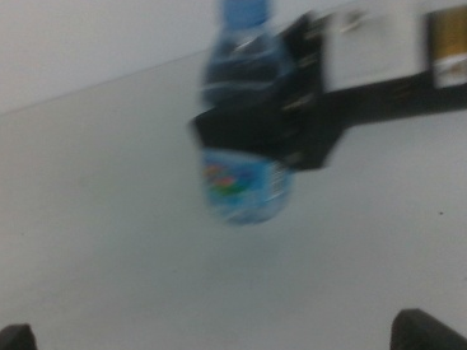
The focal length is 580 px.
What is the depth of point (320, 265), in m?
0.446
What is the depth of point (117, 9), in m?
0.604
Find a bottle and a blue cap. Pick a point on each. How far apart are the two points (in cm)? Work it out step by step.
Bottle: at (248, 69), depth ≈ 33.1 cm
Blue cap: at (243, 1), depth ≈ 32.2 cm
Difference in the image plane ≈ 3.6 cm
Depth difference = 33.1 − 32.2 = 0.9 cm
Total distance = √(difference in the image plane² + depth difference²) = √(3.6² + 0.9²) = 3.7 cm
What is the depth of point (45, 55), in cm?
59.5
